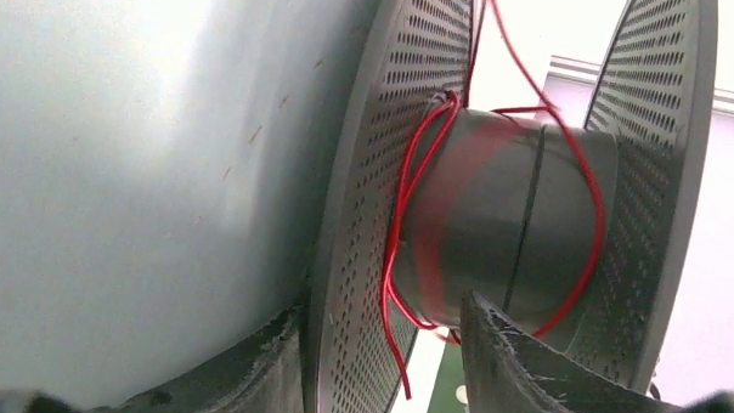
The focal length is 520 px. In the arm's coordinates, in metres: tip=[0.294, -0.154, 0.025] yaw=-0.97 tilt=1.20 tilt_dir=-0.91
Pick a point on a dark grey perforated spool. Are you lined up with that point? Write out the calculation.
Dark grey perforated spool: at (413, 66)
Going straight down, the gripper lands at: (362, 293)
Gap right in the image ≈ 0.050 m
Gap up in the image ≈ 0.046 m
Image right, in the arm's axes = (cos(yaw), sin(yaw)) = (cos(-0.97), sin(-0.97)) = (0.565, -0.825)
Image up, in the arm's axes = (-sin(yaw), cos(yaw)) = (0.825, 0.565)
Move = gap right · image right + gap up · image up = 0.050 · (0.565, -0.825) + 0.046 · (0.825, 0.565) = (0.066, -0.015) m
New position = tip + move = (0.294, -0.154) + (0.066, -0.015) = (0.360, -0.169) m
Length of the move = √(0.066² + (-0.015)²) = 0.068 m
Lined up (within 0.02 m)? 0.068 ≥ 0.02, so no
